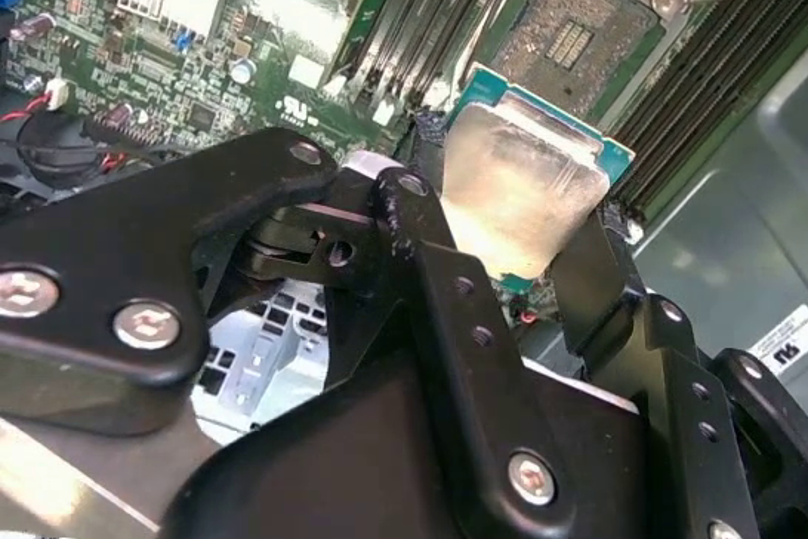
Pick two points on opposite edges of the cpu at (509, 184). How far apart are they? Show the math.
Real span ≈ 4.0 cm
Opposite edges: (442, 144), (577, 224)
Span in pixels = √((577 - 442)² + (224 - 144)²) = 157 px
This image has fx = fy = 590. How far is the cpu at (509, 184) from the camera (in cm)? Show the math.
Distance = focal length · real span / span in pixels = 590 · 4.0 / 157 = 15.0 cm
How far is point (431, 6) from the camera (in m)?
0.24
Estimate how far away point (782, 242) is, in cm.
22.3
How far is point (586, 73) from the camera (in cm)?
25.7
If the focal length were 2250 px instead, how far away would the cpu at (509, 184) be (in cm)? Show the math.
Distance = focal length · real span / span in pixels = 2250 · 4.0 / 157 = 57.3 cm
